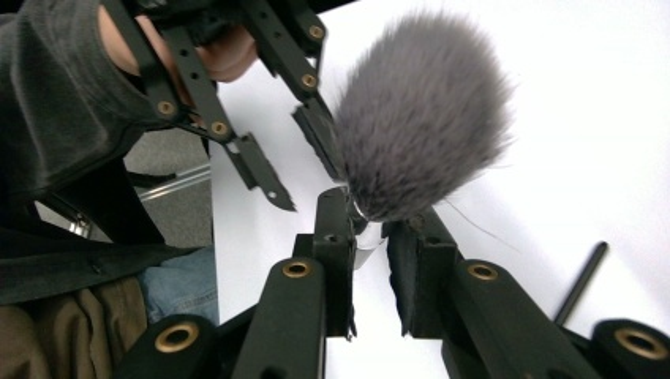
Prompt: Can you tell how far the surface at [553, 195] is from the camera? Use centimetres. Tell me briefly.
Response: Measured from the camera, the surface at [553, 195] is 23.0 cm away.

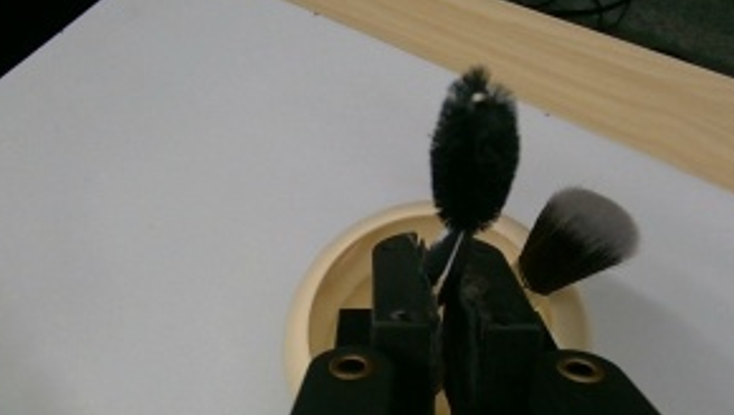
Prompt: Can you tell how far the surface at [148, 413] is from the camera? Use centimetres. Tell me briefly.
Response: Measured from the camera, the surface at [148, 413] is 27.8 cm away.

